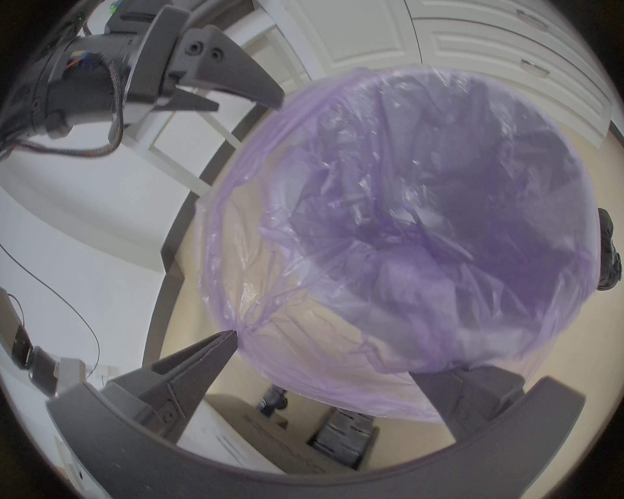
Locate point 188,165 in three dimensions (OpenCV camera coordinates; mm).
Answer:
(-681, -469, 744)

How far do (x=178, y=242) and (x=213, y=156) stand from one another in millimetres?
542

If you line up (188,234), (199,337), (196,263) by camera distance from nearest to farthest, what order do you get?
1. (199,337)
2. (196,263)
3. (188,234)

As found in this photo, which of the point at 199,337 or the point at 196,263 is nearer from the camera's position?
the point at 199,337

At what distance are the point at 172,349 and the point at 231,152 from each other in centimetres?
110.9

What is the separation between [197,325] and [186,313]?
0.116m

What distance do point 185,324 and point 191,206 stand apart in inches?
25.13

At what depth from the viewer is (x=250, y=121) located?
91.2 centimetres

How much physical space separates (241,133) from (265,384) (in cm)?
125.8

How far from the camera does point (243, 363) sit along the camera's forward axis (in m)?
0.356

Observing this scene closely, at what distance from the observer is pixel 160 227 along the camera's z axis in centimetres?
71.9

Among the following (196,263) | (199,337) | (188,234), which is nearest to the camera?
(199,337)

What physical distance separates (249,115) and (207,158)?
41.5cm

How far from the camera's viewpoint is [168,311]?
0.598m

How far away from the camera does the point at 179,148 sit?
2.200 feet

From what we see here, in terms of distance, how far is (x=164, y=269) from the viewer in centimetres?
61.5

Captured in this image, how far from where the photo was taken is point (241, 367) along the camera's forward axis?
0.355m

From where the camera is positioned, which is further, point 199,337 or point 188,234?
point 188,234

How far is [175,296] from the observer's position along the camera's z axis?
62.2 centimetres

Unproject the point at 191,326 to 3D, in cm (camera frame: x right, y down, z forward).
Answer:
(-45.4, 28.9, 51.9)

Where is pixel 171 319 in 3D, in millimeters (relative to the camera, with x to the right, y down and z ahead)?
(-659, 327, 614)

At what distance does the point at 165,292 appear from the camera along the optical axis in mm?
582
